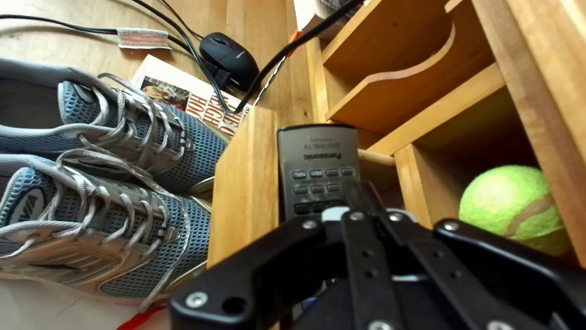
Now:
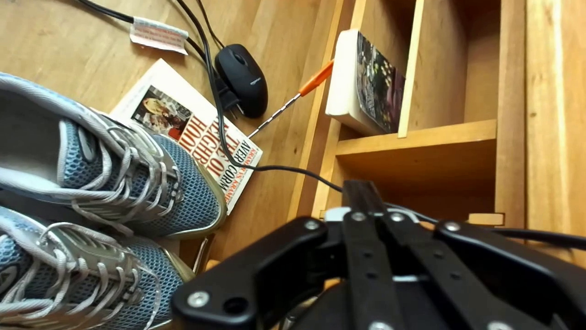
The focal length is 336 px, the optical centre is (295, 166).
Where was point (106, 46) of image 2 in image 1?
[101, 58]
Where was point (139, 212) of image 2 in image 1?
[151, 157]
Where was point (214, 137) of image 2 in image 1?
[217, 109]
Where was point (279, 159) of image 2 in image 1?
[290, 123]
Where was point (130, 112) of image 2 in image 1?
hidden
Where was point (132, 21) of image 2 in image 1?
[116, 32]
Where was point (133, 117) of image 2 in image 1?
hidden
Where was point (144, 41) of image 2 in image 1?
[131, 46]
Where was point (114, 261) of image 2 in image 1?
[138, 196]
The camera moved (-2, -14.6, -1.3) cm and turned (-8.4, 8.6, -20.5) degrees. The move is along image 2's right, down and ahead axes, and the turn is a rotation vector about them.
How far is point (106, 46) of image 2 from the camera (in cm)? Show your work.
In image 1: (101, 58)
Lens distortion: small
Corrected for the turn = (101, 58) rotated by (8.4, -8.6, 20.5) degrees = (80, -98)
Shift in y = -98 - 46 = -144 px
Pixels from centre = -98 - 166 = -264 px
Depth = (focal length * move down - pixels from centre * move ahead) / shift = (336 * (-14.6) - (-264) * (-1.3)) / (-144) = (-4905.6 - 343.2) / (-144) = -5248.8 / (-144) = 36.5 cm
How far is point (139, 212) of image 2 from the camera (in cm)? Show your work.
In image 1: (151, 157)
Lens distortion: small
Corrected for the turn = (151, 157) rotated by (8.4, -8.6, 20.5) degrees = (106, 40)
Shift in y = 40 - 212 = -172 px
Pixels from centre = 40 - 166 = -126 px
Depth = (focal length * move down - pixels from centre * move ahead) / shift = (336 * (-14.6) - (-126) * (-1.3)) / (-172) = (-4905.6 - 163.8) / (-172) = -5069.4 / (-172) = 29.5 cm
